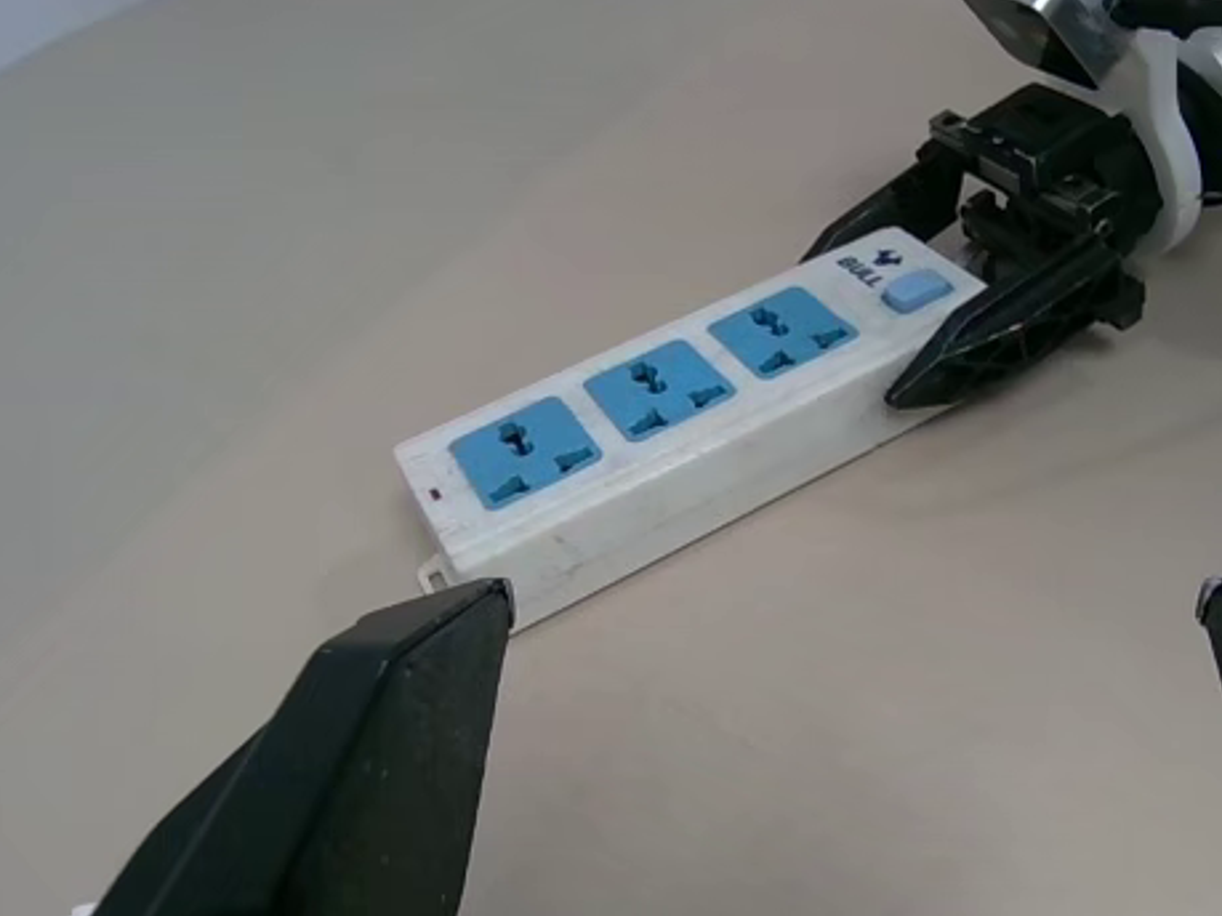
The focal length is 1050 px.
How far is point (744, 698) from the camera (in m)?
0.268
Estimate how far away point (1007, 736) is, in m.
0.253
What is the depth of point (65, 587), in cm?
32.1
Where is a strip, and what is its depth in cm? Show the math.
Position in the image: (661, 427)
Edge pixels: (440, 546), (981, 283)
Span in pixels = sqrt((981 - 440)^2 + (546 - 283)^2) = 602 px
True span: about 17.6 cm
Depth = focal length * true span / span in pixels = 1050 * 17.6 / 602 = 30.7 cm
